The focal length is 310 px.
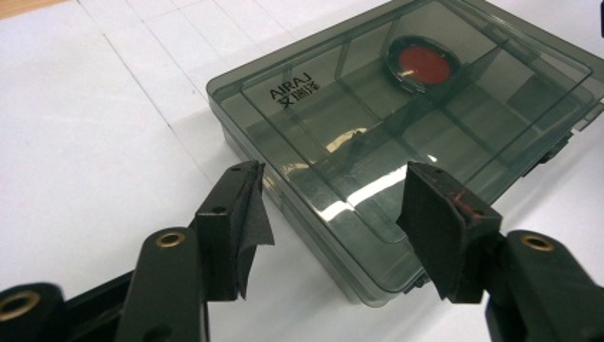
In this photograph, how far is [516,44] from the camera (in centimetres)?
20.7

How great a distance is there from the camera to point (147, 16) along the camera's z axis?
0.246 metres

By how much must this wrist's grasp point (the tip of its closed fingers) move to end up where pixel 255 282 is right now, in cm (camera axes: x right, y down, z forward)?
(-3.4, 5.1, 4.5)

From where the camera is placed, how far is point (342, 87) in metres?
0.227

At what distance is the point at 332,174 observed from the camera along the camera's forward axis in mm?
191

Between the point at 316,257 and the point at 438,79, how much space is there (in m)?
0.158

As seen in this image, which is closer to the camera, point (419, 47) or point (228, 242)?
point (228, 242)

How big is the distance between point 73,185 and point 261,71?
0.124 m

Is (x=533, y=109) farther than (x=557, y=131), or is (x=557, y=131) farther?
(x=533, y=109)

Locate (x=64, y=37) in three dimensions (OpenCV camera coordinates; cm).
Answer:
(-17.5, -9.9, 22.7)

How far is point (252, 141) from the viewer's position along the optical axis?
0.144 meters

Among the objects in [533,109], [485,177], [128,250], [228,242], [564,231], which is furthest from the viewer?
[533,109]

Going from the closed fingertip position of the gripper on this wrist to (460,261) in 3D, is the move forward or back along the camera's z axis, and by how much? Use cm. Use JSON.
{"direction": "back", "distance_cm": 3.9}

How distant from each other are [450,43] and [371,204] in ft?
0.495

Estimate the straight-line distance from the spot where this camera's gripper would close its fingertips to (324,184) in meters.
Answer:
0.075

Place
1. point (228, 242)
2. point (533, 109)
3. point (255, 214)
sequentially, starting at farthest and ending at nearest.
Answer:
point (533, 109) → point (255, 214) → point (228, 242)

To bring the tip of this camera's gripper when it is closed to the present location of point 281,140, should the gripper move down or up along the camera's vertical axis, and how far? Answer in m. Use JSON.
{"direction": "up", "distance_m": 0.026}

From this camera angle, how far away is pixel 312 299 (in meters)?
0.156

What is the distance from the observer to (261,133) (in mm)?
147

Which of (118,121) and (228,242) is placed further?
(118,121)

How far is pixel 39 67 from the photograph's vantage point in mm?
211

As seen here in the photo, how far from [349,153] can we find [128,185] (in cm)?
13.4

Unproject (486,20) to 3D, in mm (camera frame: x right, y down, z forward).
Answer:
(130, -105, 214)

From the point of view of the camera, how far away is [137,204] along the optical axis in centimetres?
17.1

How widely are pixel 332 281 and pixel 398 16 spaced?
0.609 ft

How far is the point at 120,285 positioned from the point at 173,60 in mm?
201

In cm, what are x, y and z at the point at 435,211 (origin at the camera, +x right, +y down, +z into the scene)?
(3.6, 1.1, 8.3)
